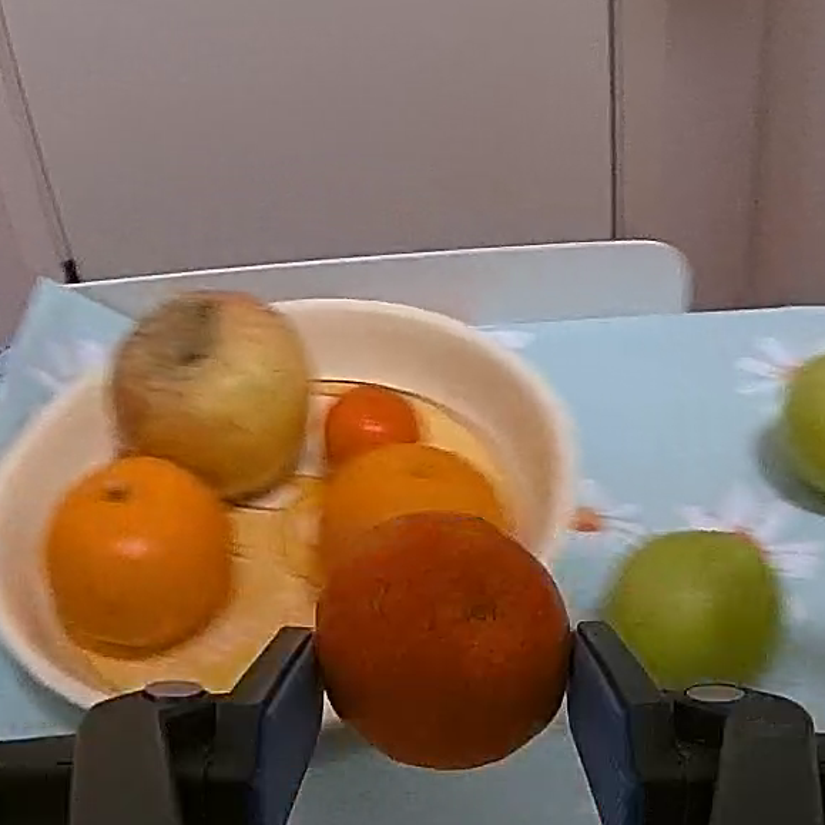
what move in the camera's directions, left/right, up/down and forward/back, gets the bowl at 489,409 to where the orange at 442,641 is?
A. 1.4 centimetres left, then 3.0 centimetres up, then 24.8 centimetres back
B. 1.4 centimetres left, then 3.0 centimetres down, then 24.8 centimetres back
B. 1.4 centimetres left, then 3.0 centimetres down, then 24.8 centimetres back

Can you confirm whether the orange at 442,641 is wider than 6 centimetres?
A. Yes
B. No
B. No

